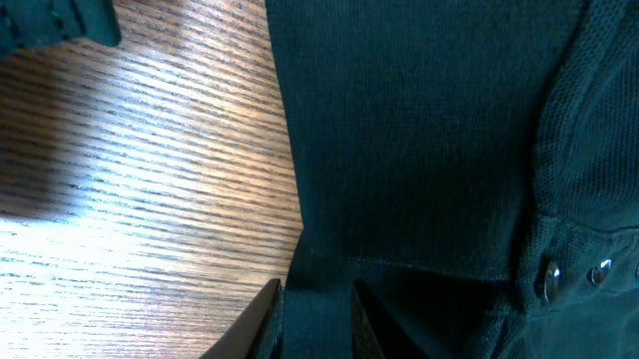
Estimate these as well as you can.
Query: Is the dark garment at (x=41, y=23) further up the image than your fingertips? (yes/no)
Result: yes
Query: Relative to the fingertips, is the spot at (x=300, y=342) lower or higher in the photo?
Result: lower
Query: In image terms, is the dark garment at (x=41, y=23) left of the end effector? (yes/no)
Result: yes
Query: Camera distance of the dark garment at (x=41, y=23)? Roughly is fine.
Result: 5 cm
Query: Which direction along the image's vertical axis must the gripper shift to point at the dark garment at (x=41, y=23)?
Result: up
